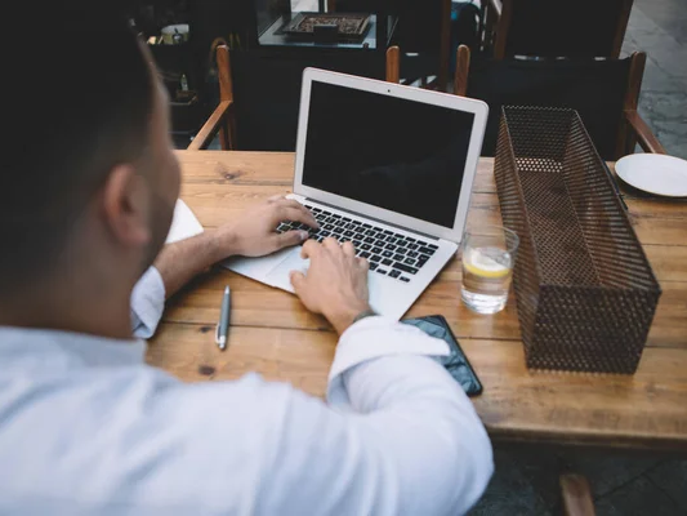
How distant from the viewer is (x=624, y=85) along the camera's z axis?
72.7 inches

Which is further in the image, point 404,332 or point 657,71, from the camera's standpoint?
point 657,71

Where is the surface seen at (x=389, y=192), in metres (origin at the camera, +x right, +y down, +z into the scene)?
(0.09, -0.13, 1.20)

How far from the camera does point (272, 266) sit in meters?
1.10

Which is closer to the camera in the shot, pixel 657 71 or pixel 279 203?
pixel 279 203

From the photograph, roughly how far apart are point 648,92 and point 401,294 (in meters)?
3.86

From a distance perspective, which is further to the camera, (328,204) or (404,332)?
(328,204)

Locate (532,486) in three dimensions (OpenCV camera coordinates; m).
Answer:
(0.52, 0.62, 1.66)

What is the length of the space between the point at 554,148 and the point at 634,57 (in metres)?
0.63

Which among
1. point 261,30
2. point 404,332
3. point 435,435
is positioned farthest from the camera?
point 261,30

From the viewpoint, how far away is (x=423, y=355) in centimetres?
78

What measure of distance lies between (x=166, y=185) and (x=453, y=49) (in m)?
3.21

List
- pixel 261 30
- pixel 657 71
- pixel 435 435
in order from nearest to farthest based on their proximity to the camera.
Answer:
pixel 435 435, pixel 261 30, pixel 657 71

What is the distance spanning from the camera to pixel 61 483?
1.42ft

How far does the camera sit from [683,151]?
3326 mm

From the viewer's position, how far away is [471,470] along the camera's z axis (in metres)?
0.67

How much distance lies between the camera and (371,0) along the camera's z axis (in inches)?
129

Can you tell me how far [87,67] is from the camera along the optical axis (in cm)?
50

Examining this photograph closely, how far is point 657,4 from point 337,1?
4.39 m

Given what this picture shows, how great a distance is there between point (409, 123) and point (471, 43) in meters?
2.74

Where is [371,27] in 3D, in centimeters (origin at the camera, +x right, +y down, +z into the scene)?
(14, -114, 300)

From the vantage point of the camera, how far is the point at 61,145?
1.61 ft

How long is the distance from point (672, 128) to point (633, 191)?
2686 millimetres
